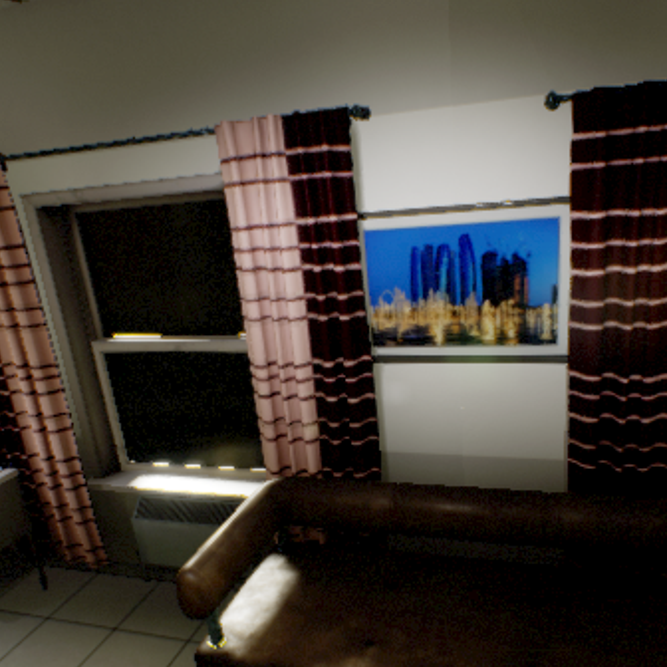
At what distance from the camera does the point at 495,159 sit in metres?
2.78

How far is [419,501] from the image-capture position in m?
2.88

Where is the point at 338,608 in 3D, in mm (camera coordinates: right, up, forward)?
(26, -1253, 2735)

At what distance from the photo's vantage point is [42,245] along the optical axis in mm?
3648

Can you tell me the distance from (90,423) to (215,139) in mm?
1872

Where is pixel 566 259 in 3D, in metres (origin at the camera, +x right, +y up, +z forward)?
(1.01, 0.30, 2.76)

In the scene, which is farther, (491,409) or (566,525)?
(491,409)

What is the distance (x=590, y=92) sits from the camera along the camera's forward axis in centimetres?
248

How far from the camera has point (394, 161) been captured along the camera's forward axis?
2.92 m

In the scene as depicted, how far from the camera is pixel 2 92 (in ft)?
11.5

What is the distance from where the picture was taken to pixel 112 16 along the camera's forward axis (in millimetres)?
3206

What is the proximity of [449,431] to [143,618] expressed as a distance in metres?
2.18

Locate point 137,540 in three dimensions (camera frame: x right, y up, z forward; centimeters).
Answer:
(-122, -131, 386)

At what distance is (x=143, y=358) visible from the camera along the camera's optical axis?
149 inches

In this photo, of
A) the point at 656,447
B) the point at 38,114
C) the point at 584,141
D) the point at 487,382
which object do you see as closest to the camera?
the point at 584,141

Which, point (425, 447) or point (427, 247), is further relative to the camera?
point (425, 447)

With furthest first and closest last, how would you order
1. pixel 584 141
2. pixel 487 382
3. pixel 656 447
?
pixel 487 382, pixel 656 447, pixel 584 141

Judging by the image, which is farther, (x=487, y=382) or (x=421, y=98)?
(x=487, y=382)

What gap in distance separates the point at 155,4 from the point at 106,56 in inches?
14.1

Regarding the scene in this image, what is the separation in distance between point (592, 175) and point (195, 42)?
186 centimetres

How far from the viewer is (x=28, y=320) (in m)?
3.61

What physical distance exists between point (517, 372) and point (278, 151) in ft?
4.80

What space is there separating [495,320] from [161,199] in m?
1.88
